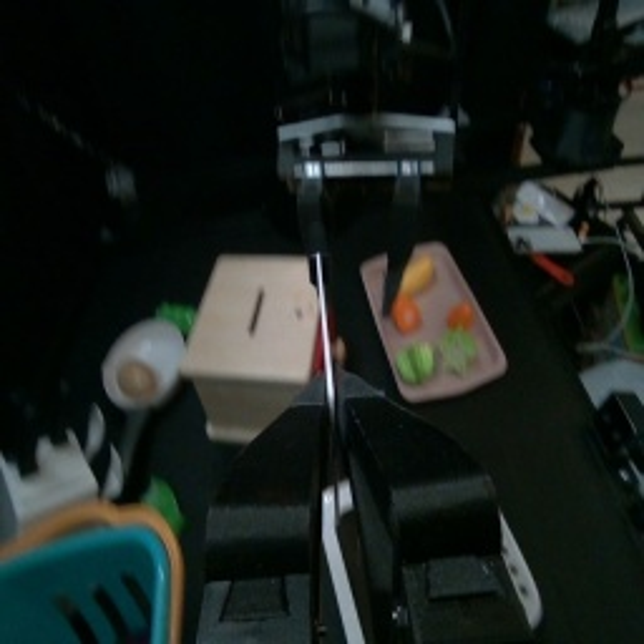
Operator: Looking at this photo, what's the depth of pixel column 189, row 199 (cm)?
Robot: 85.5
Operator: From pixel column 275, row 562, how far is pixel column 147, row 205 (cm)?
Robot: 90.1
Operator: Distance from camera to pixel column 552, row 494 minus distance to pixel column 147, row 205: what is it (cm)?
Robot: -42.3
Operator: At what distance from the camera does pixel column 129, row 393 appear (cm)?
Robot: 54.5
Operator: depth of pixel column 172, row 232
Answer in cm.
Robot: 79.1
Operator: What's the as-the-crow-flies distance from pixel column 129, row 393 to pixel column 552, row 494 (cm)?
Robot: 54.3
